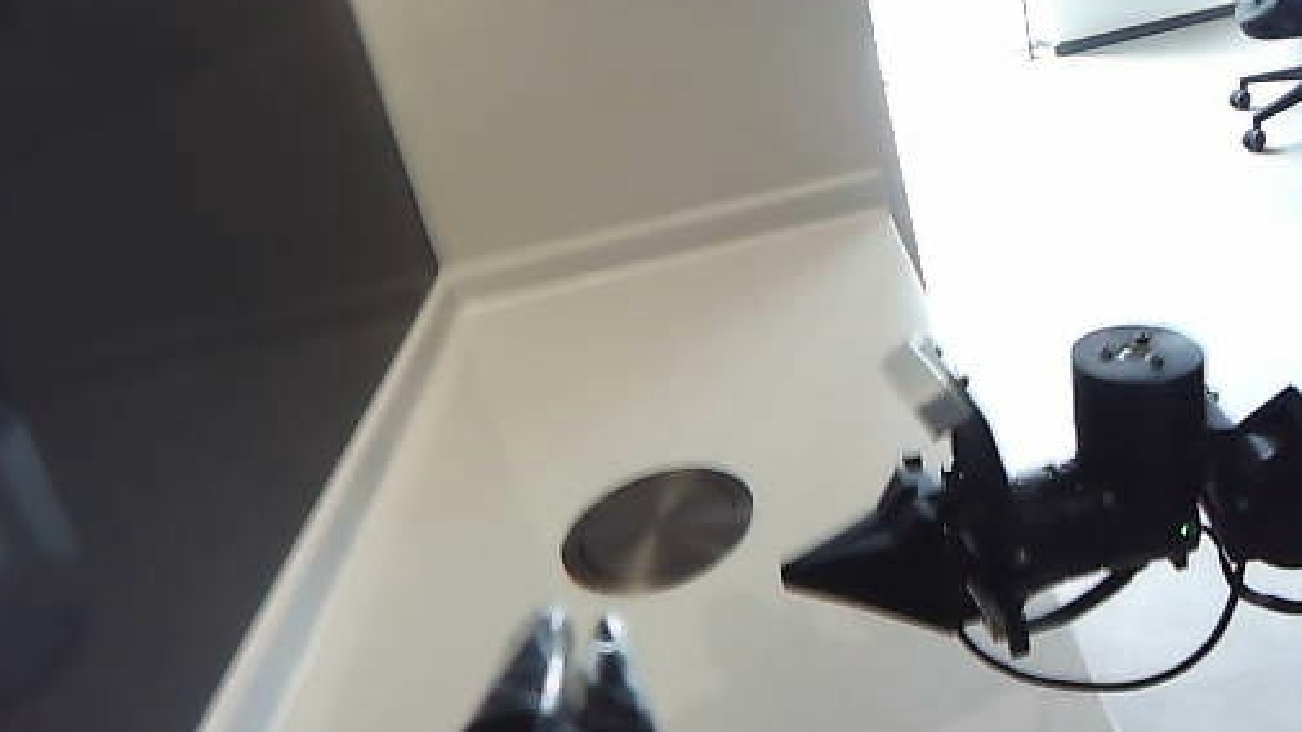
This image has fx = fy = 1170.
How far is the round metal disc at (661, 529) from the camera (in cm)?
97.5
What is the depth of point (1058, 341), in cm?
246.1
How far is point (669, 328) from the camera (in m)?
1.324
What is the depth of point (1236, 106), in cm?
341.1
